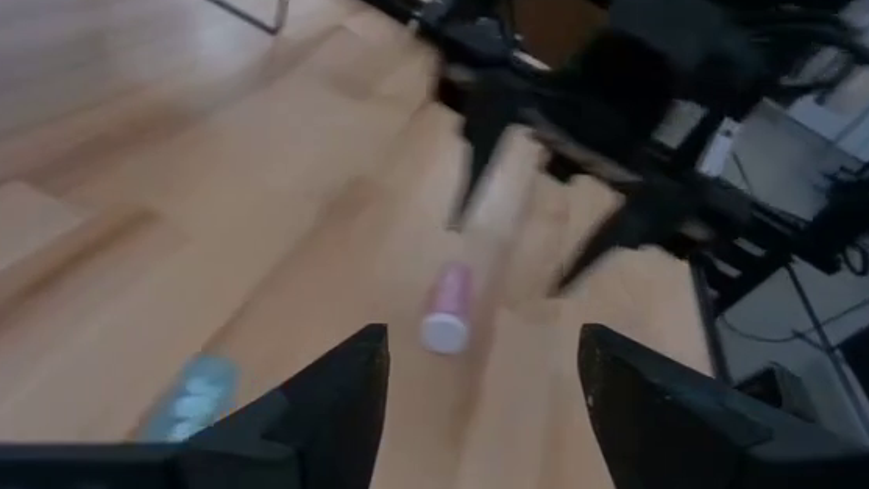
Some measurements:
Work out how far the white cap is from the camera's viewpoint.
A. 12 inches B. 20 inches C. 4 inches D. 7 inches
A
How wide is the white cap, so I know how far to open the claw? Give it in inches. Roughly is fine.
1 inch
